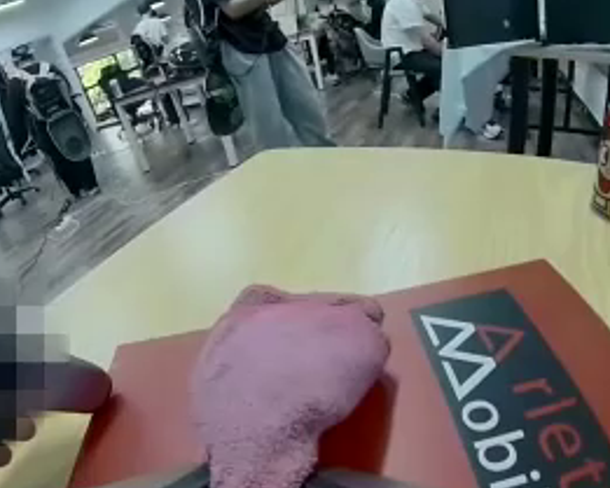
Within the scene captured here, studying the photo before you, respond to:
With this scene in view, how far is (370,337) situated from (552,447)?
77mm

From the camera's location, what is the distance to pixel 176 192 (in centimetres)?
258.8

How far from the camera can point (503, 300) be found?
0.163m

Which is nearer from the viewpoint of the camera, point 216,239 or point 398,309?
point 398,309

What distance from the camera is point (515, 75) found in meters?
1.279

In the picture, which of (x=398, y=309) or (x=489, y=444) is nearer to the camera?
(x=489, y=444)

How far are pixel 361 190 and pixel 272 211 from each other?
0.314ft

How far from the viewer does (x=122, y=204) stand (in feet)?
8.832

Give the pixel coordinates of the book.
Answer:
(566, 395)

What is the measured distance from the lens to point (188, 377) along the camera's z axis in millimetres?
159

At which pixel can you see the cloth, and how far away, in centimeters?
(286,372), 10.5 centimeters

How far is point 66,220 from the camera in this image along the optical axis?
8.955ft

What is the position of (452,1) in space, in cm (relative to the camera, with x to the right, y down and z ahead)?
(40.0, -64.7, 84.2)

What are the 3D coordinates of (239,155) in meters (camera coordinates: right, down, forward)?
(-0.543, -0.761, 2.946)

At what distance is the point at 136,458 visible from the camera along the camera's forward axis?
0.124 meters

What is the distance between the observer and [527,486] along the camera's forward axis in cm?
9.1

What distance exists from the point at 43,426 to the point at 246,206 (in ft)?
0.964

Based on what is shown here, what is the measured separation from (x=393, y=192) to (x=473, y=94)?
4.424ft

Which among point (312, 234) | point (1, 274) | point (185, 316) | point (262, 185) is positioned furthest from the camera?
point (1, 274)
